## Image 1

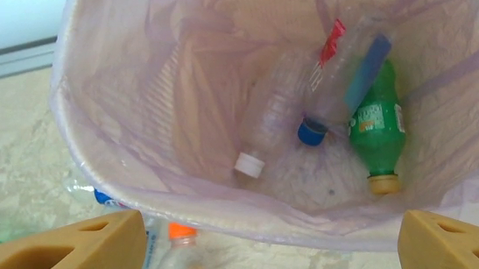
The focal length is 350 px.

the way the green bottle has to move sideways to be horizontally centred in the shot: left.
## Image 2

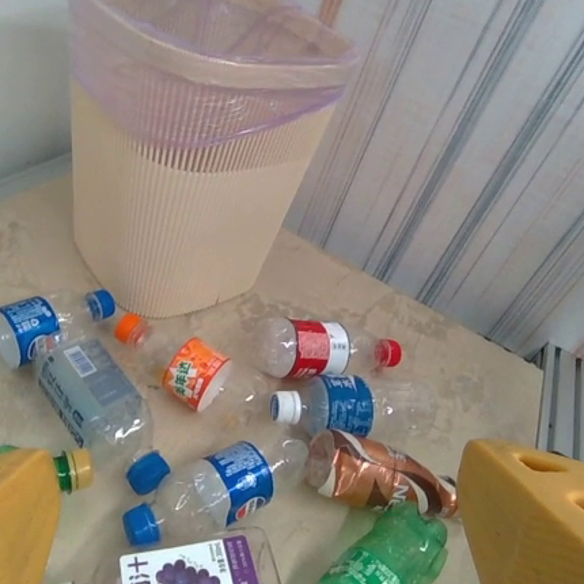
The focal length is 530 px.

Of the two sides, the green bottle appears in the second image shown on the right.
